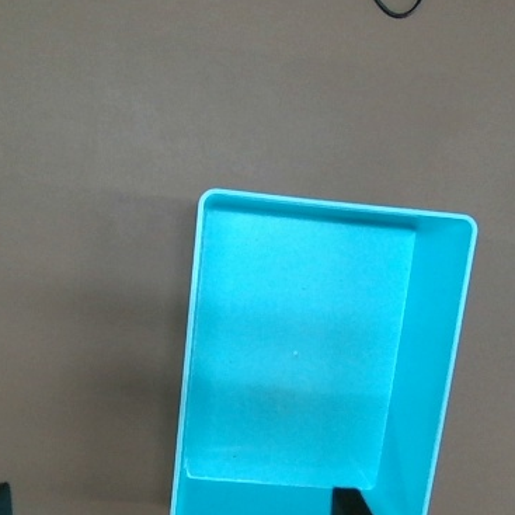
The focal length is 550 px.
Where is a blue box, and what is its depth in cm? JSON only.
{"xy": [329, 302], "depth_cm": 57.1}
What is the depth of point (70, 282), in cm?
55.6
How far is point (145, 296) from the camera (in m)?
0.562
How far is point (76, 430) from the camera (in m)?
0.581
